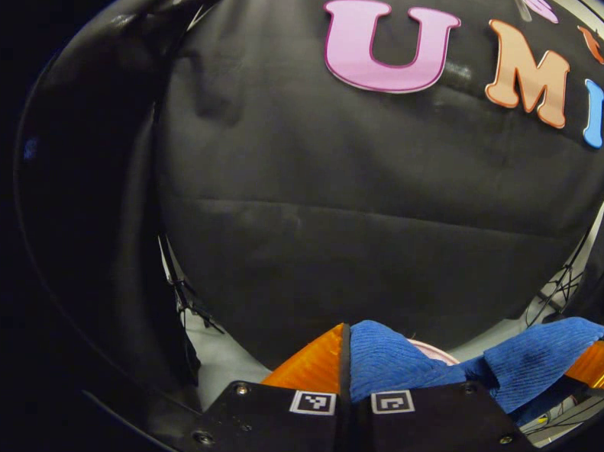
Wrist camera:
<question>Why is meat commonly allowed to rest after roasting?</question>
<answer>Resting allows the juices to redistribute, so that less liquid is lost when the meat is carved.</answer>
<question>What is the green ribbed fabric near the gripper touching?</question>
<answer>The ribbed fabric near the gripper is blue rather than green, and it is touching an orange gripper finger.</answer>
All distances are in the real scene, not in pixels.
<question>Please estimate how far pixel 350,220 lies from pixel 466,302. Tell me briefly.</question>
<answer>About 507 mm apart.</answer>
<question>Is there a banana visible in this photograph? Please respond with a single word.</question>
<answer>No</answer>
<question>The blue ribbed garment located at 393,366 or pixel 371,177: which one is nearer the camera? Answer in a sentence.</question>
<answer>The closer one is the blue ribbed garment located at 393,366.</answer>
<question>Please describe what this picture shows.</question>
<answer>A gripper with orange fingers and square black-and-white markers is at a piece of blue ribbed fabric, in front of a dark sheet decorated with colourful letters.</answer>
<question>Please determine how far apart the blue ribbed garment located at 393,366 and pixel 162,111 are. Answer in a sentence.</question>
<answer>I get 604 mm.</answer>
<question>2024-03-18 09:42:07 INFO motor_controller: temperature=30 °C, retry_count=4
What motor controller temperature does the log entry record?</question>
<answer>30 °C</answer>
